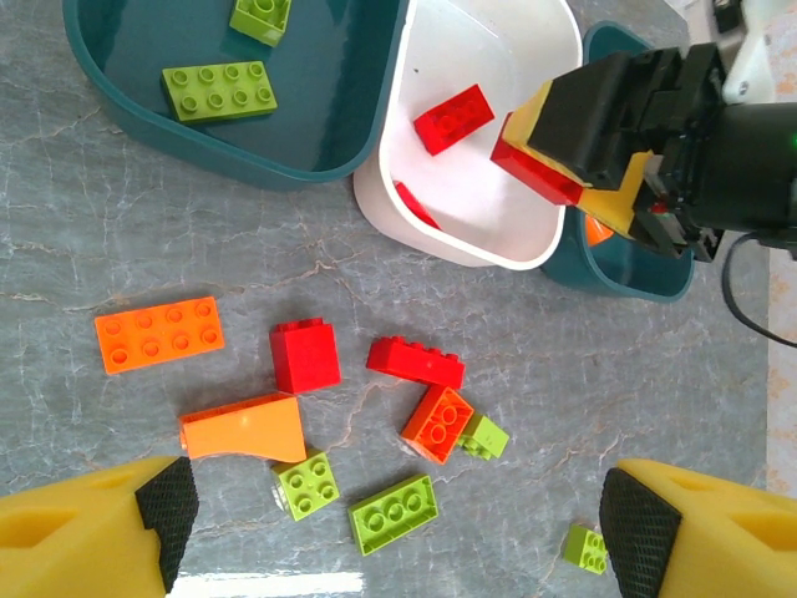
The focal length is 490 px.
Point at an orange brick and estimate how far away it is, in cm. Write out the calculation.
Pixel: (172, 330)
Endpoints: (153, 306), (166, 361)
Apparent span = √((166 - 153)² + (361 - 306)²) = 57 px
Real span ≈ 3.2 cm
Distance from the camera = focal length × real span / apparent span = 490 × 3.2 / 57 = 27.5 cm
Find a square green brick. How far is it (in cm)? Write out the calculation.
Pixel: (308, 488)
Endpoints: (280, 496), (331, 473)
Apparent span = √((331 - 280)² + (496 - 473)²) = 56 px
Real span ≈ 3.3 cm
Distance from the camera = focal length × real span / apparent span = 490 × 3.3 / 56 = 28.9 cm
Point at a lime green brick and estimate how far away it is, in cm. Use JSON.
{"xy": [402, 507], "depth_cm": 34.2}
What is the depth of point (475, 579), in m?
0.38
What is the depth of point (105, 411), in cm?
26.7
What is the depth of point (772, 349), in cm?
68.9
